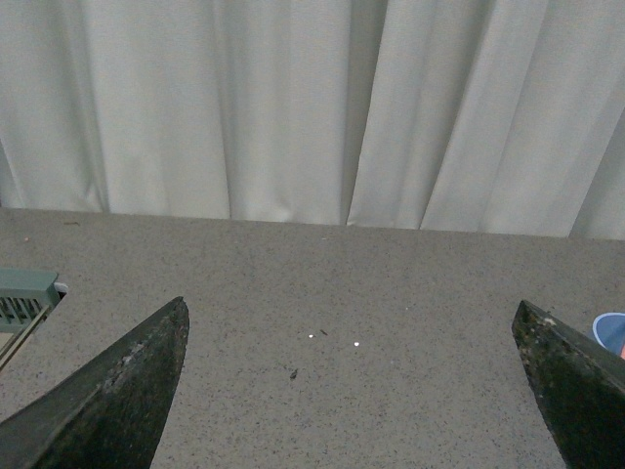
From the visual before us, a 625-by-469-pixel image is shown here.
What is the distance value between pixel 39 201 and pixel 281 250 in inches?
16.96

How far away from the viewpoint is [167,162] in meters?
0.612

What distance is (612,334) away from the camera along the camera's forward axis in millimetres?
371

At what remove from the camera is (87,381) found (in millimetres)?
68

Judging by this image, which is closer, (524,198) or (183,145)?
(183,145)

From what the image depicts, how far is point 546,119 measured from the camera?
570 mm

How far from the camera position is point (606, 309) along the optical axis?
53.2 cm

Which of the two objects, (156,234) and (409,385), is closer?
(409,385)

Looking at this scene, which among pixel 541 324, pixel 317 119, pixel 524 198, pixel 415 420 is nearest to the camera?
pixel 541 324

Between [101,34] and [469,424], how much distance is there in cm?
64.0

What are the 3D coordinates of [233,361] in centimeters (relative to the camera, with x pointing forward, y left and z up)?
(42.3, 8.5, -13.1)

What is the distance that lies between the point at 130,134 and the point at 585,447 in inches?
25.26

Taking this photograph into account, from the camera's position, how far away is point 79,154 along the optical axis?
0.626 m

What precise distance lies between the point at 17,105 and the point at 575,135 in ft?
2.715

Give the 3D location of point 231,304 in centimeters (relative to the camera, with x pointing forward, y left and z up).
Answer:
(49.6, 10.2, -8.1)

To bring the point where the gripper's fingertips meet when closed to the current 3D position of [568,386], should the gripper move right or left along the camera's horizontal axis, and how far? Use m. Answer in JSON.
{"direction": "right", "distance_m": 0.044}

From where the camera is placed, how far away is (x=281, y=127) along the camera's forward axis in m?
0.587

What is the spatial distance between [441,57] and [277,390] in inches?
18.75

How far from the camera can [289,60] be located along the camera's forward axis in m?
0.531

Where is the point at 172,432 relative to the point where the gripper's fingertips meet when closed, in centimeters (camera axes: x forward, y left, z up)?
(25.3, 13.7, -15.5)

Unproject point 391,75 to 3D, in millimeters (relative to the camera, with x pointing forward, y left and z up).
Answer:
(526, -107, 223)

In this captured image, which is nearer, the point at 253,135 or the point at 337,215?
the point at 253,135

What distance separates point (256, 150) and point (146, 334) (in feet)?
1.831

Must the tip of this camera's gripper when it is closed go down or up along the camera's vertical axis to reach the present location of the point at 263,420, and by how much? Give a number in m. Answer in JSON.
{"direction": "down", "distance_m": 0.150}

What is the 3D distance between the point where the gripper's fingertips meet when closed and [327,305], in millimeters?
407

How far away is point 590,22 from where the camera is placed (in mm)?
501

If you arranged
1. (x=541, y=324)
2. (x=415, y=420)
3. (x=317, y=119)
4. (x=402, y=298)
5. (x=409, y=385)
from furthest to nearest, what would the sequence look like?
(x=317, y=119) > (x=402, y=298) > (x=409, y=385) > (x=415, y=420) > (x=541, y=324)
